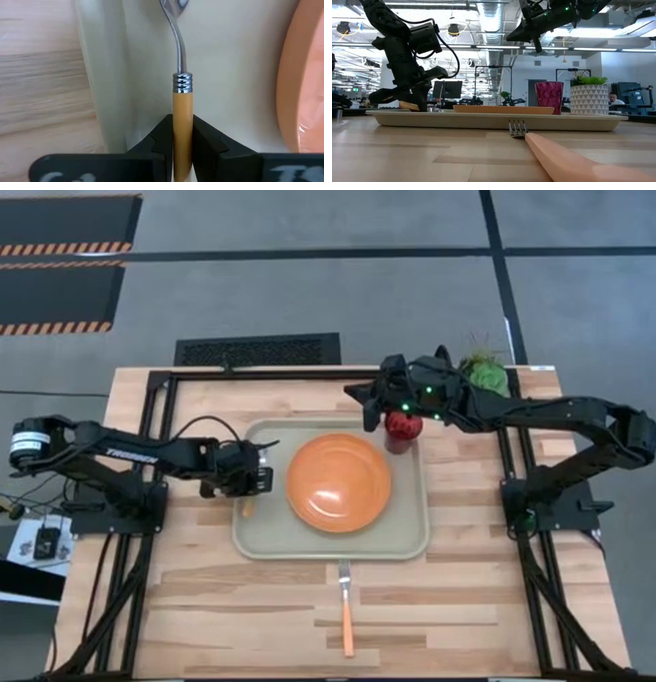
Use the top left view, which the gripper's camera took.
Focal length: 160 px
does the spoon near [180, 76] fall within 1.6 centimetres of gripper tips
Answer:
no
